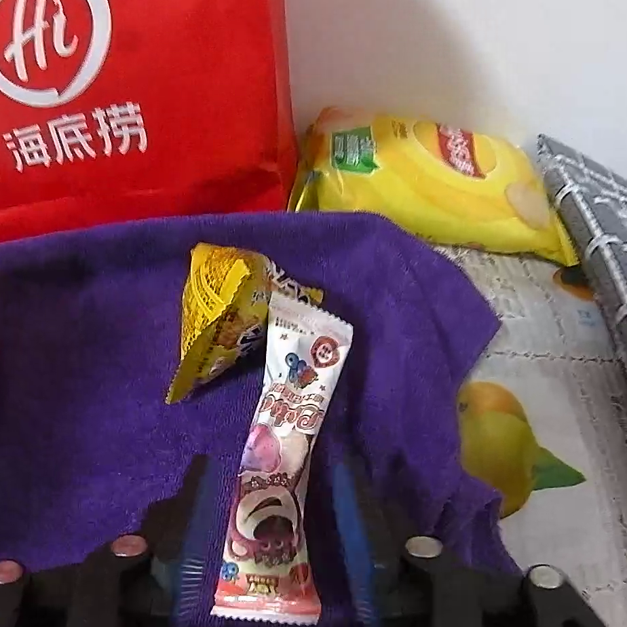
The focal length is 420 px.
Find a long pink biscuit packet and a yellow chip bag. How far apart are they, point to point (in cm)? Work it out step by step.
Long pink biscuit packet: at (265, 581), depth ≈ 12.5 cm
Yellow chip bag: at (231, 284), depth ≈ 14.6 cm
Offset in the image plane ≈ 10.1 cm
Depth offset = 14.6 - 12.5 = 2.1 cm
Distance = √(offset in the image plane² + depth offset²) = √(10.1² + 2.1²) = 10.3 cm
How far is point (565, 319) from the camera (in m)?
0.197
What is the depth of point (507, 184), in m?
0.220
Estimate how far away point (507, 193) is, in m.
0.218
